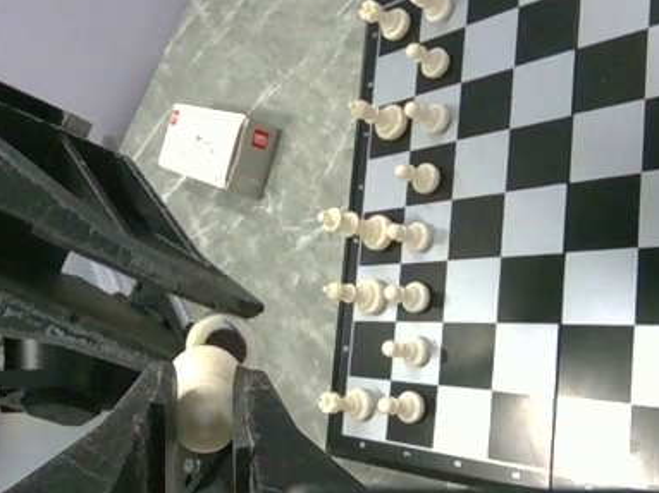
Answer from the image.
Jaw opening for the small white box at [219, 146]? Say it as you would aloud.

two inches

How far does the camera sit from the board at [584, 323]? Say it as you would aloud.

twelve inches

